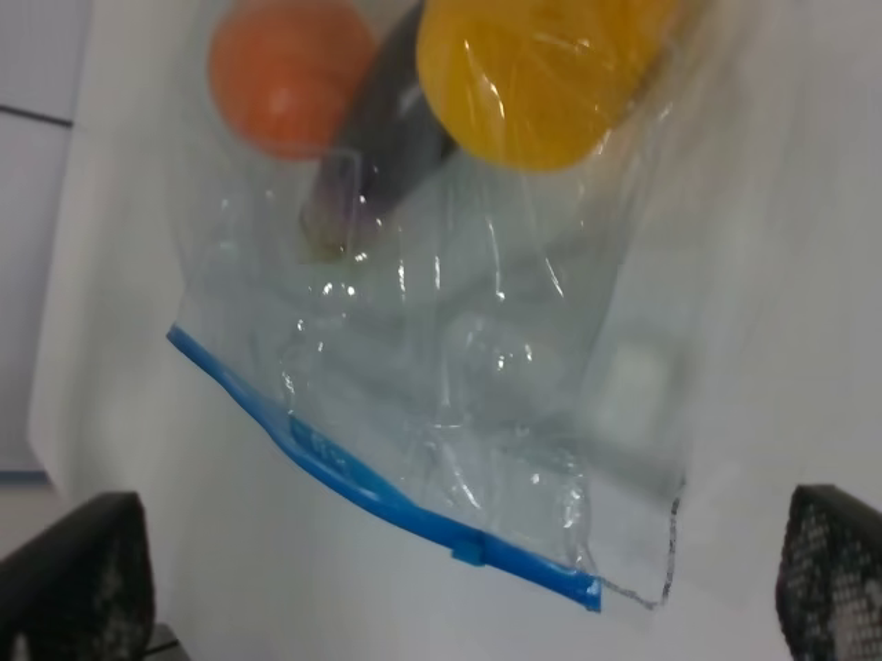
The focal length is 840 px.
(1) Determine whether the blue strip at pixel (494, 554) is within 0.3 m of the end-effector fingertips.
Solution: Yes.
